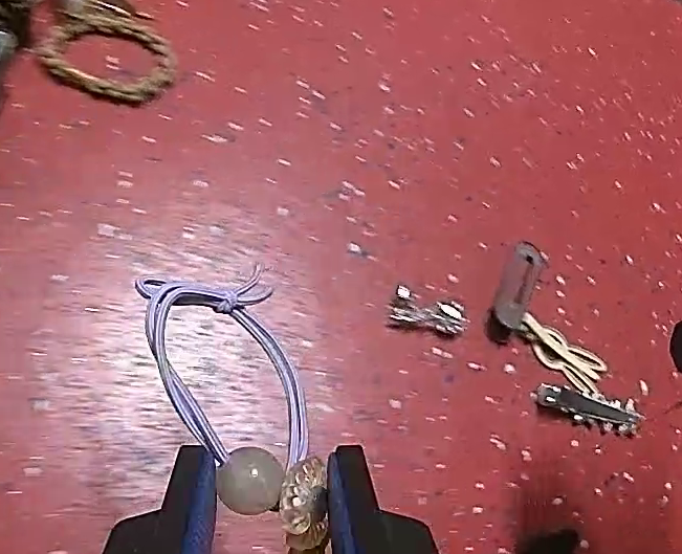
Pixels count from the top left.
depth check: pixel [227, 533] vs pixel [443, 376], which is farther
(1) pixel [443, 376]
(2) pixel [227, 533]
(1) pixel [443, 376]
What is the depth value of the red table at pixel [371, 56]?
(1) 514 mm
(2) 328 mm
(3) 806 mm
(2) 328 mm
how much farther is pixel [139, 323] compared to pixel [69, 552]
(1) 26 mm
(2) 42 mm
(2) 42 mm
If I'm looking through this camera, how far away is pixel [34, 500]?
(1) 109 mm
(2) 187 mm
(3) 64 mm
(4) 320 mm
(2) 187 mm
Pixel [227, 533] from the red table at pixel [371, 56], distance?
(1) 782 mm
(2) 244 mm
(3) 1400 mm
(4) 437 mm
(2) 244 mm
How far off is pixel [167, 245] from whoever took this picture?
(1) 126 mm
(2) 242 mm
(2) 242 mm
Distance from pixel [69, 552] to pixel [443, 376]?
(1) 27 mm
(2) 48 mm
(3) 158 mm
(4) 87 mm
(3) 158 mm
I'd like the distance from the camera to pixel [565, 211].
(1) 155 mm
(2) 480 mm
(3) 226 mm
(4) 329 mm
(4) 329 mm
